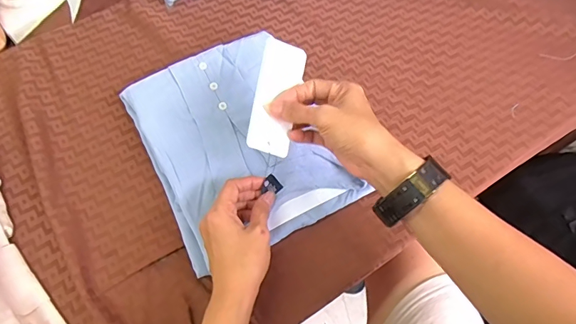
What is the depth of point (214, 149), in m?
0.49
